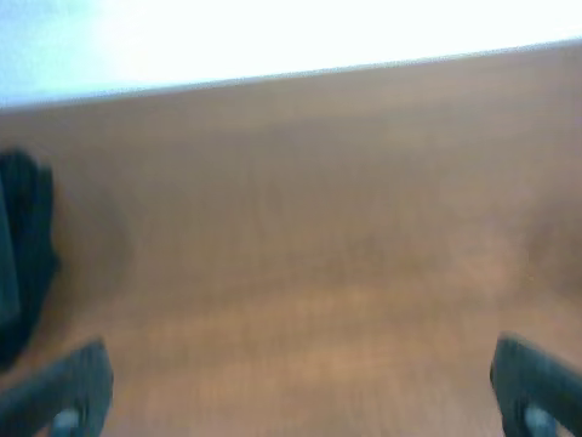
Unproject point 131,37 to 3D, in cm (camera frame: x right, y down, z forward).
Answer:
(-22.6, -25.8, 56.4)

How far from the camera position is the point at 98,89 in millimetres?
606

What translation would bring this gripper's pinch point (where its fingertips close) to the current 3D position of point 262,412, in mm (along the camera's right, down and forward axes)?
(-22, 98, 174)

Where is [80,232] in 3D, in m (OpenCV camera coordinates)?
(-0.212, 0.014, 0.403)

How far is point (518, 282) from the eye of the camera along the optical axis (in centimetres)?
33.1

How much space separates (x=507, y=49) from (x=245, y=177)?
0.543 metres

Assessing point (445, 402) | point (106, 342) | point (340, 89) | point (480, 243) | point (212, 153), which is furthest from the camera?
point (340, 89)

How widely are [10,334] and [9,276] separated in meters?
0.042

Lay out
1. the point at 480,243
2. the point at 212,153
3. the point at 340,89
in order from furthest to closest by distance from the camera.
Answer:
the point at 340,89 → the point at 212,153 → the point at 480,243

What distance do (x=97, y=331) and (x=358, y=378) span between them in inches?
8.24

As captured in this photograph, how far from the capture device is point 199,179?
45.5 centimetres

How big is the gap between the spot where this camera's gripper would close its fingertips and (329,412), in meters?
0.198

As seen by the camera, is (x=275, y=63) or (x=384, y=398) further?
(x=275, y=63)

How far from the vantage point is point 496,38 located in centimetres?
65.8

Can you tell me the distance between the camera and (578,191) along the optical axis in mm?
407

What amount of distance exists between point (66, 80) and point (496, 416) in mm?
667

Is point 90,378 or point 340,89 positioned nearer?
point 90,378

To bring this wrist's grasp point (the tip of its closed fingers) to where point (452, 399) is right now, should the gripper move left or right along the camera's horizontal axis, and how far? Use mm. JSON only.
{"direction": "right", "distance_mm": 109}

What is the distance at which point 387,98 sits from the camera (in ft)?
1.850

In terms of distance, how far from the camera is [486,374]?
276 millimetres

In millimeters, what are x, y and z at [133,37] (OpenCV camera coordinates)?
(-223, -258, 565)

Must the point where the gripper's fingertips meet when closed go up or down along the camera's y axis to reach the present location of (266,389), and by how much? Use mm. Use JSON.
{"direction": "down", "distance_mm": 87}

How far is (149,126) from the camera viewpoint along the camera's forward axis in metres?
0.542

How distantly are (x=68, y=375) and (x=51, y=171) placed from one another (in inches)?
18.38

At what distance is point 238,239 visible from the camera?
38.5cm

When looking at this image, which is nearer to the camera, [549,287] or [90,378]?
[90,378]

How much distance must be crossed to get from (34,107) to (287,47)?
0.390 meters
